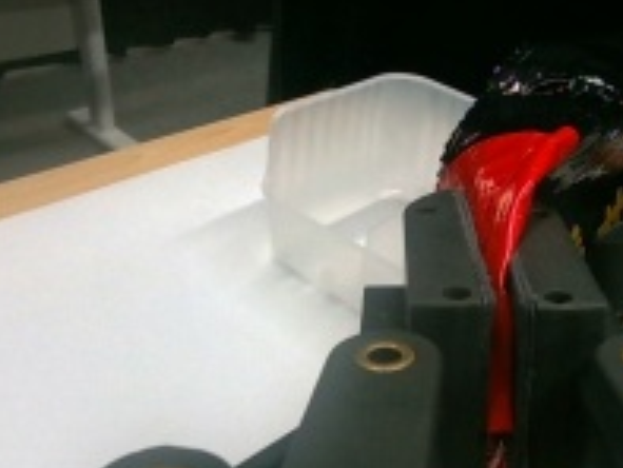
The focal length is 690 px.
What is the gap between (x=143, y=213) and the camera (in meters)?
0.49

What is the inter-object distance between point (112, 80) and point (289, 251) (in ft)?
6.53

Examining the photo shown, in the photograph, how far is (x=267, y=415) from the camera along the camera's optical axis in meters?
0.34

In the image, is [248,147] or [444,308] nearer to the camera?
[444,308]

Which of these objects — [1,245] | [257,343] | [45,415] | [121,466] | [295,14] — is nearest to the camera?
[121,466]

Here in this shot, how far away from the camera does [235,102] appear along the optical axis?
218.0 centimetres

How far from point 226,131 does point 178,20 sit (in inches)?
78.04

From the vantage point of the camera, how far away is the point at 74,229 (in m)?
0.47

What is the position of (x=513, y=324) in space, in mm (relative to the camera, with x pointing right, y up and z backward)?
(26, -11, -84)

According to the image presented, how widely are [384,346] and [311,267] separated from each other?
33.7 cm

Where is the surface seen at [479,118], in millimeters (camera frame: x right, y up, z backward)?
(32, 22, -127)

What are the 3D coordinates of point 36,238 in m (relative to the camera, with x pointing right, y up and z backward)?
(-0.167, -0.004, -0.459)

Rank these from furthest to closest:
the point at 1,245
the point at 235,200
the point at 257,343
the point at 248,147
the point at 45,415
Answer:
the point at 248,147, the point at 235,200, the point at 1,245, the point at 257,343, the point at 45,415

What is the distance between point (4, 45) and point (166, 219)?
147.2 centimetres

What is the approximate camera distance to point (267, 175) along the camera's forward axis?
420mm

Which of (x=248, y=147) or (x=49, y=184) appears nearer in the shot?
(x=49, y=184)

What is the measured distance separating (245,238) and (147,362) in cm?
12.5

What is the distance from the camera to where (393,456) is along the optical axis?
0.06 metres

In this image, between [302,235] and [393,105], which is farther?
[393,105]

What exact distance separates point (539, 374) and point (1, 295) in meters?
0.38

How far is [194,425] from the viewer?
1.092 ft

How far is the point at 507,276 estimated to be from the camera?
90mm

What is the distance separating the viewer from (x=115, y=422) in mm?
334
